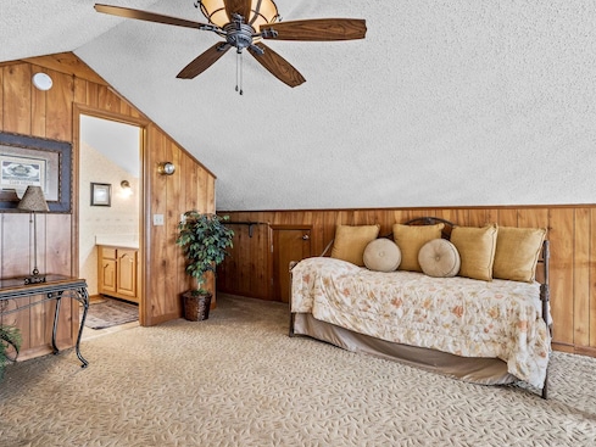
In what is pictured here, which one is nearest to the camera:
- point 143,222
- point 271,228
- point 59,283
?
point 59,283

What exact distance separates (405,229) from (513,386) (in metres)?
1.57

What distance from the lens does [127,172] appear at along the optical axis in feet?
17.3

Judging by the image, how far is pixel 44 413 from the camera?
2.03 metres

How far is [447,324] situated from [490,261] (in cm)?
77

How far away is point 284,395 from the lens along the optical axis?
2.23 metres

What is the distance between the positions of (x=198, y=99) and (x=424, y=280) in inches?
99.8

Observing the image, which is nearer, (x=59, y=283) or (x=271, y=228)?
(x=59, y=283)

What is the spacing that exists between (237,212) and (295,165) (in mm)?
1753

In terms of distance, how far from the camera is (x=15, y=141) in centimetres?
278

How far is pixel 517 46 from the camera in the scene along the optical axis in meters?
2.08

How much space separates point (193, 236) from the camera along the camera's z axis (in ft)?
13.1

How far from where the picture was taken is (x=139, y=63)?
2969 millimetres

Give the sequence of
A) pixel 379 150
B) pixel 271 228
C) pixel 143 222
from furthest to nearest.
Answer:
pixel 271 228
pixel 143 222
pixel 379 150

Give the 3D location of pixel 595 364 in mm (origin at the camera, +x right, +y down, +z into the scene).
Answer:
(2272, 1080, 2652)

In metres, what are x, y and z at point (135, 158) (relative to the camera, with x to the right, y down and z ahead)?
(-2.25, -0.90, 4.91)

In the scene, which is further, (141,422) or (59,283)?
(59,283)

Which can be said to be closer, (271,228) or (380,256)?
(380,256)

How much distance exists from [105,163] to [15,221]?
2.44 m

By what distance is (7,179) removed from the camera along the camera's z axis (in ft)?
9.03

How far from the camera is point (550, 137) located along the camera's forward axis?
252 centimetres

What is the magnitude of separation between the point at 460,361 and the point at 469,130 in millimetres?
1701

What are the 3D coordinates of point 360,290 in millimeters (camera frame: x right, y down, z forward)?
(512, 551, 2883)
